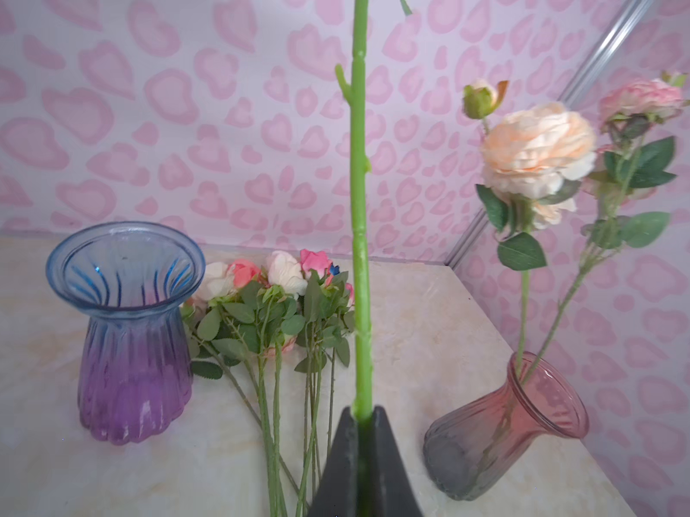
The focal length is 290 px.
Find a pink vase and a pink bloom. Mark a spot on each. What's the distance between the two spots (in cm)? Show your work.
Pink vase: pixel (483, 435), depth ≈ 37.8 cm
Pink bloom: pixel (313, 261), depth ≈ 50.5 cm
Gap across the image ≈ 32.2 cm
Depth gap = 50.5 - 37.8 = 12.7 cm
Straight-line distance = √(gap across the image² + depth gap²) = √(32.2² + 12.7²) = 34.6 cm
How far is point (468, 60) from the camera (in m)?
0.574
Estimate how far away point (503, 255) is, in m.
0.264
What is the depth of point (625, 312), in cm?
61.7
